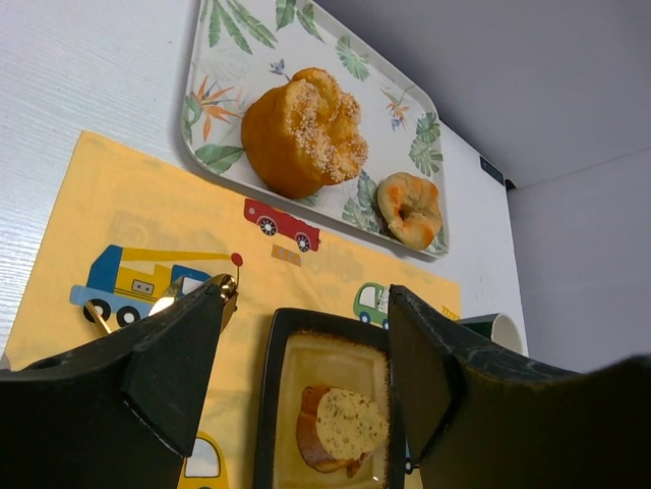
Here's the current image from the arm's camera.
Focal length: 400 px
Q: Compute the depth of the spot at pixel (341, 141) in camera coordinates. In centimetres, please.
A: 41.1 centimetres
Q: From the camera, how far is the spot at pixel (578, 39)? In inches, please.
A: 23.3 inches
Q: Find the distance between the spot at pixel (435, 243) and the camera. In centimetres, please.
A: 63.3 centimetres
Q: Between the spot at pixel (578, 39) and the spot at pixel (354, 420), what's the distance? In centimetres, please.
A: 63.0 centimetres
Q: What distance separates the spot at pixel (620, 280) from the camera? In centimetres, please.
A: 74.4 centimetres
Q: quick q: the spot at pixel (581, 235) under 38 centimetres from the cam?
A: No
